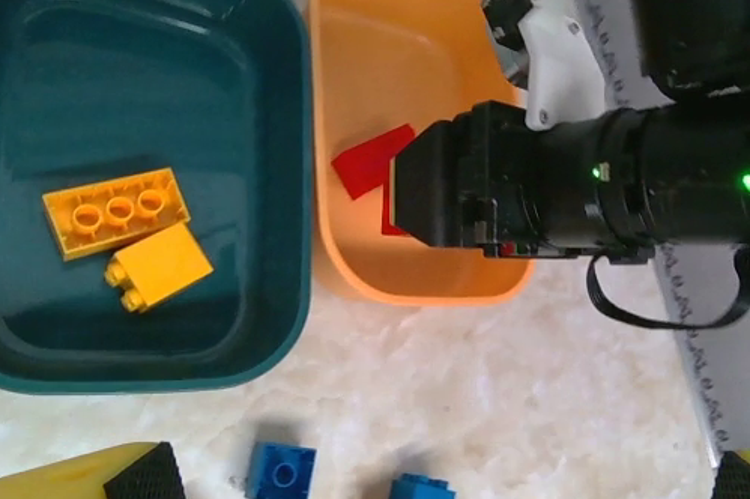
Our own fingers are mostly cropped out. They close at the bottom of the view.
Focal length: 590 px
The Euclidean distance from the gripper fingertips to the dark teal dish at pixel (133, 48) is 36.2cm.
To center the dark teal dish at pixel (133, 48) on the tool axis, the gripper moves 19.1cm left and 3.1cm up.
